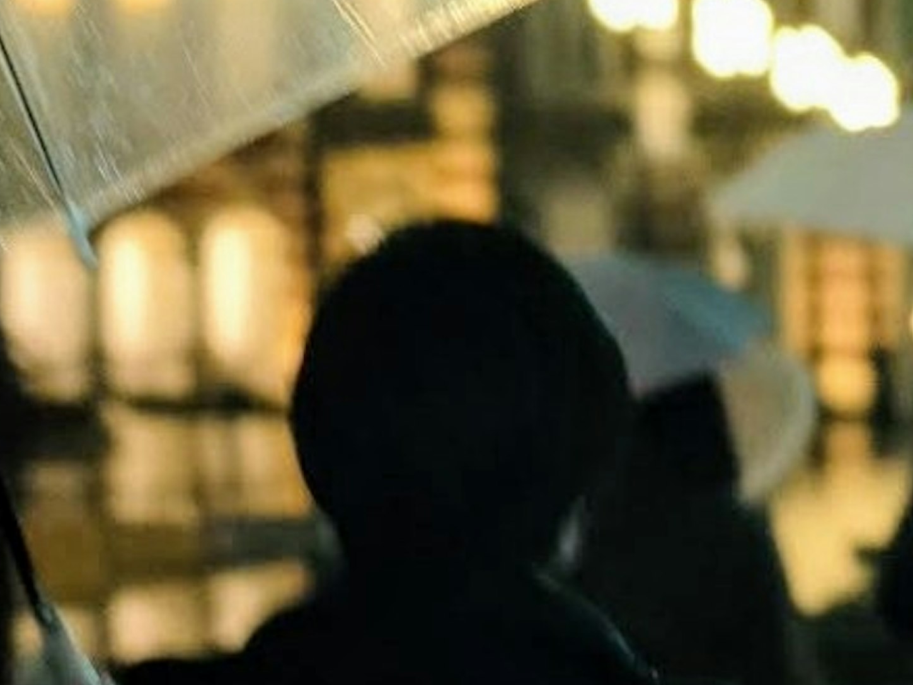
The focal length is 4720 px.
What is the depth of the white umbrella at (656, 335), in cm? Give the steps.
Endpoints: (568, 259), (768, 338)
Actual span: about 41.7 cm
Span in pixels = sqrt((768 - 568)^2 + (338 - 259)^2) = 215 px
Depth = focal length * actual span / span in pixels = 4720 * 41.7 / 215 = 915.5 cm
